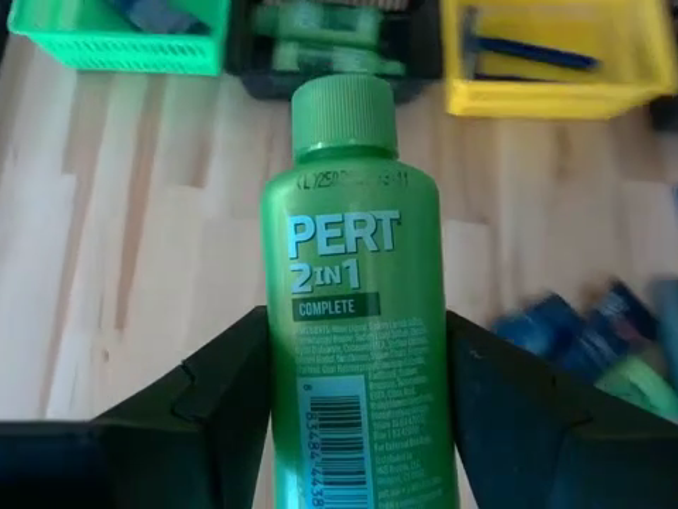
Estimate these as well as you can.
### Find the depth of the bright green plastic bottle at x=351, y=296. Round it.
8 centimetres.

### What distance separates the spot at pixel x=141, y=119 from the camera? Round it.
35 centimetres.

### Based on this photo, what's the distance between the bright green plastic bottle at x=351, y=296 and the spot at pixel x=199, y=316? Round it.
26 centimetres.

### Answer this for the image: the spot at pixel x=390, y=389 closer to the camera than the spot at pixel x=199, y=316? Yes or no?
Yes.

